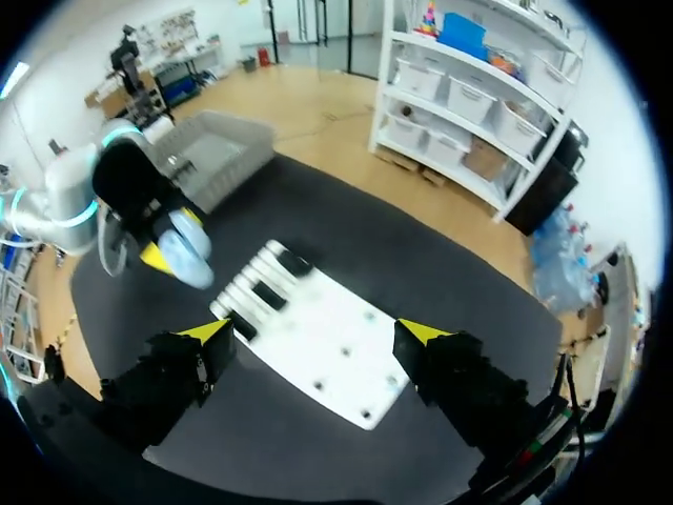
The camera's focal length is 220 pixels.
**Could you work out the distance between the grey box located at [223, 147] and the spot at pixel [324, 374], in centimetres? Round it.**
Taking depth into account, the grey box located at [223, 147] and the spot at pixel [324, 374] are 58 cm apart.

**How far is the spot at pixel [432, 122] from me, looking through this camera, in centimetres? Round it.**
From where the picture was taken, the spot at pixel [432, 122] is about 122 cm away.

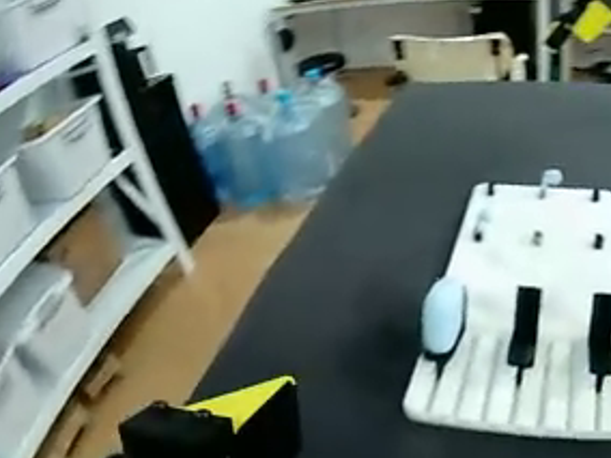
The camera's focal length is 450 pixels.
**Could you work out the distance between the case located at [444, 317] and the spot at pixel [289, 108], in centimetres? Round it.**
Taking depth into account, the case located at [444, 317] and the spot at pixel [289, 108] are 166 cm apart.

**How far is the spot at pixel [407, 185] from me, looking through this camera, in centimetres? Round it.**
From where the picture was taken, the spot at pixel [407, 185] is about 55 cm away.

